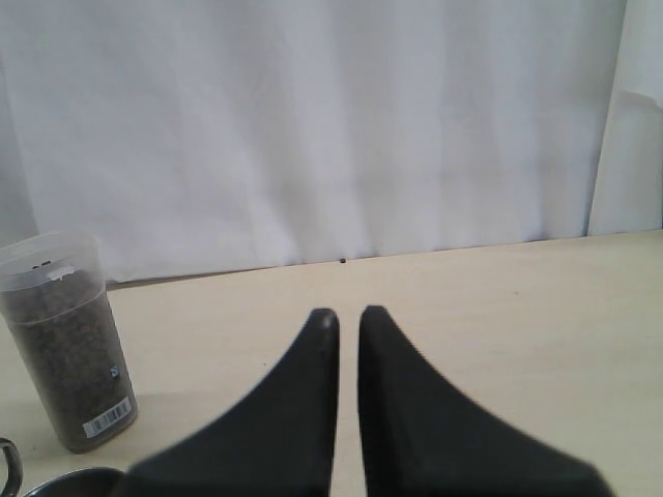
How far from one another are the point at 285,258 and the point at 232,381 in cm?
25.9

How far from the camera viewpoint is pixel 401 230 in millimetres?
725

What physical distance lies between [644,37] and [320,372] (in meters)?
0.706

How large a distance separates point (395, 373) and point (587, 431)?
1.260 ft

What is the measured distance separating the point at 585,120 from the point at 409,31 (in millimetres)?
266

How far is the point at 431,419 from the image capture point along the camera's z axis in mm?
69

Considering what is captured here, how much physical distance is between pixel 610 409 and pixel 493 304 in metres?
0.181

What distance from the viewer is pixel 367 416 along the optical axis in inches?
3.89

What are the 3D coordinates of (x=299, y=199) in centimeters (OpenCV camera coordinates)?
(-4.2, -4.0, 69.7)

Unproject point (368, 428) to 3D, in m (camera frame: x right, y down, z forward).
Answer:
(0.007, 0.038, 0.097)

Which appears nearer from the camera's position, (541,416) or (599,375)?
(541,416)

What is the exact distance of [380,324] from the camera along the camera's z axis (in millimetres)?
105

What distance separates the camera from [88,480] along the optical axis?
0.298 metres

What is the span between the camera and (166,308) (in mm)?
656

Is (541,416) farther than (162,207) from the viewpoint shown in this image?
No

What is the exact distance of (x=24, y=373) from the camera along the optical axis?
1.795ft

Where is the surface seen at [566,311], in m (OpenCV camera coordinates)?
(0.255, 0.090, 0.556)

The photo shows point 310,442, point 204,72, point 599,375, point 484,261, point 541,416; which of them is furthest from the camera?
point 484,261

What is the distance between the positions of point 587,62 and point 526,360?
0.401 m

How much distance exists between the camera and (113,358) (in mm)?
426

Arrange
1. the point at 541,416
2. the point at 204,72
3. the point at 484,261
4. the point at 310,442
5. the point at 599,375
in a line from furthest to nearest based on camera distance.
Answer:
the point at 484,261 > the point at 204,72 > the point at 599,375 > the point at 541,416 > the point at 310,442

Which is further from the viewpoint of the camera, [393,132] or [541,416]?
[393,132]

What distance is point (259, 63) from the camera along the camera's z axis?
627 millimetres
